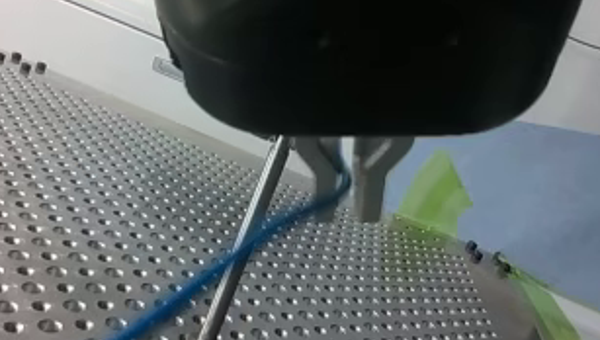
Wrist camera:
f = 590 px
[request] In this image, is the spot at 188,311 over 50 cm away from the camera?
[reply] No.
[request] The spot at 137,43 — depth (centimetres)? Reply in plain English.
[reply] The estimated depth of the spot at 137,43 from the camera is 110.0 cm.
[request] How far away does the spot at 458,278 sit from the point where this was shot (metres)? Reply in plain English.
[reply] The distance between the lens and the spot at 458,278 is 0.509 m.
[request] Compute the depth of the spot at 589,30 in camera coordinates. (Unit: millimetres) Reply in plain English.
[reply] The distance between the lens and the spot at 589,30 is 1166 mm.
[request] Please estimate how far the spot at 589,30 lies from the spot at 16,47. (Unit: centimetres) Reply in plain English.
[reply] The estimated distance from the spot at 16,47 to the spot at 589,30 is 109.9 cm.
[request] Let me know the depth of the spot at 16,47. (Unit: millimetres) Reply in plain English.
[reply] From the lens, the spot at 16,47 is about 1138 mm away.
